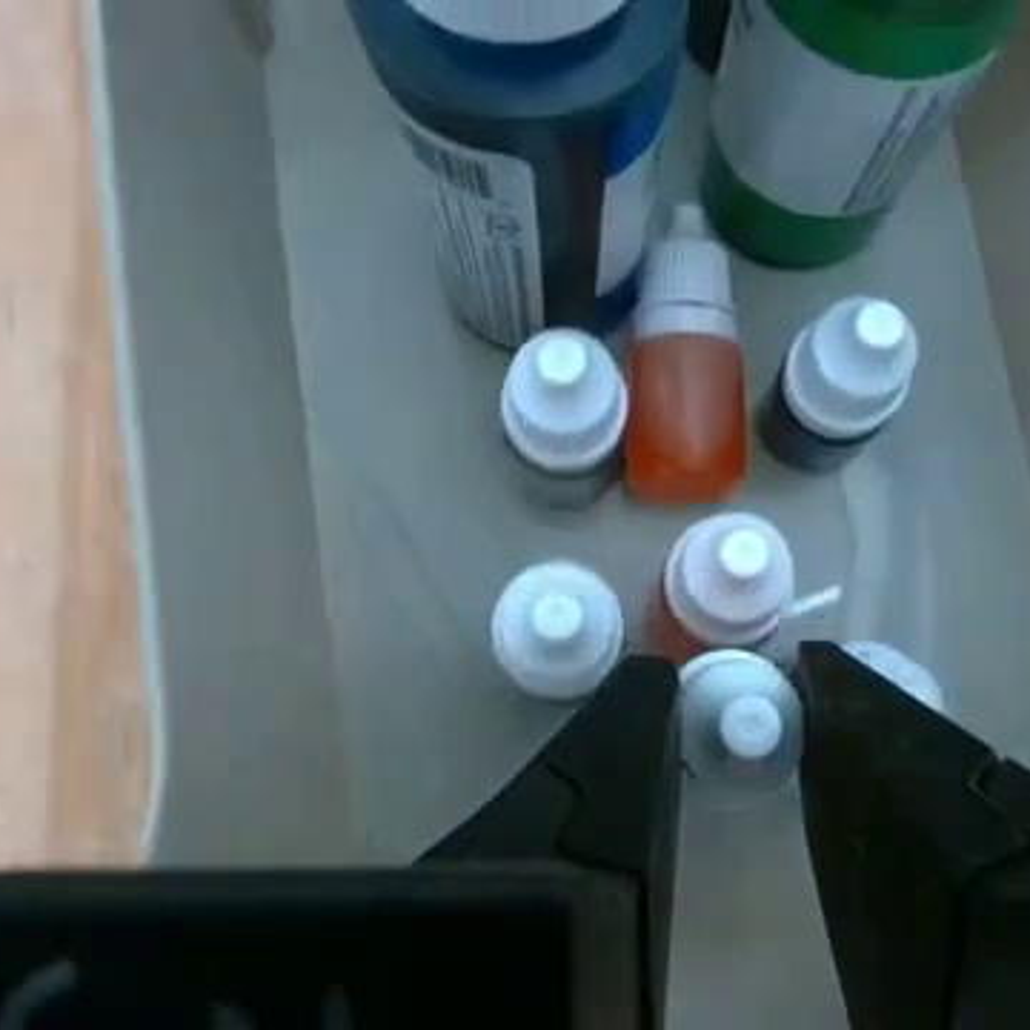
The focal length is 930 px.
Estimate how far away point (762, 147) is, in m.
0.136
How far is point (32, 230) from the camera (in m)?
0.162
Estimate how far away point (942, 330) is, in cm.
16.6
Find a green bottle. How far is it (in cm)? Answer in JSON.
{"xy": [848, 72], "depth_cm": 11.4}
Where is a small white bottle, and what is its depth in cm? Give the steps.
Position in the image: (556, 628)
Edge pixels: (557, 562), (557, 699)
Size in pixels = 699 - 562 = 137 px
Physical size: about 1.8 cm
Distance = focal length * physical size / size in pixels = 930 * 1.8 / 137 = 12.2 cm
